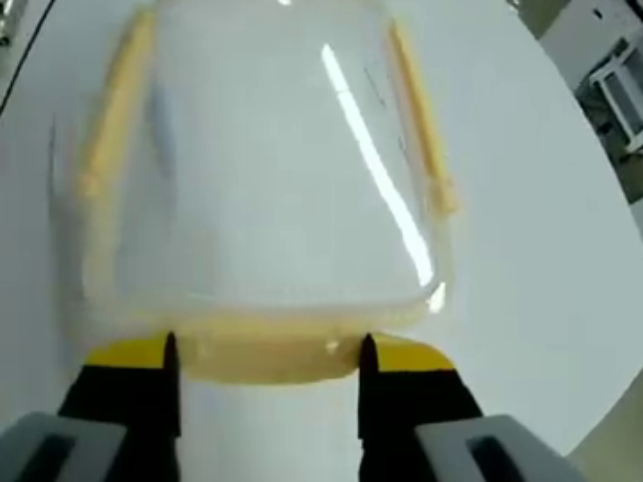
depth of the surface at [508, 40] ... 73 cm
depth of the surface at [323, 369] ... 12 cm
distance from the surface at [490, 15] to the surface at [79, 132] ... 94 cm
the surface at [79, 132] camera distance ... 38 cm
